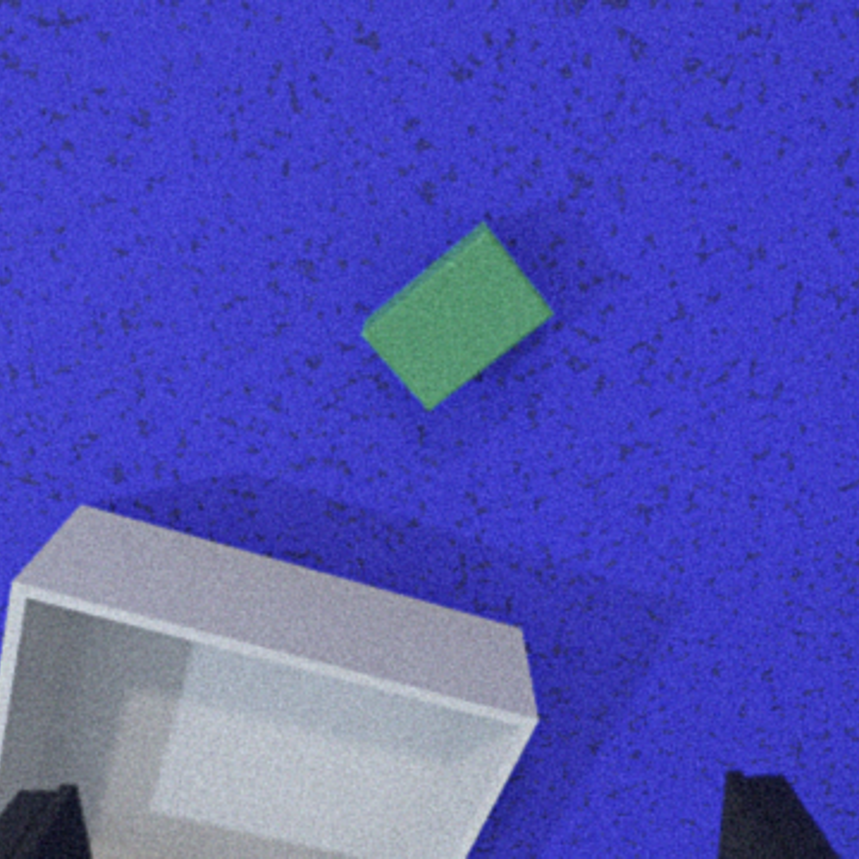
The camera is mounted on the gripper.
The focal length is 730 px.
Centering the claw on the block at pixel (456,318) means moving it 0.8 cm to the right and 5.1 cm up.
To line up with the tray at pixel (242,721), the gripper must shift left.
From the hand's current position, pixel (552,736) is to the right.
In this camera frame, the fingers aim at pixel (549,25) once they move up.
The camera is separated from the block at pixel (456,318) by 16.8 cm.
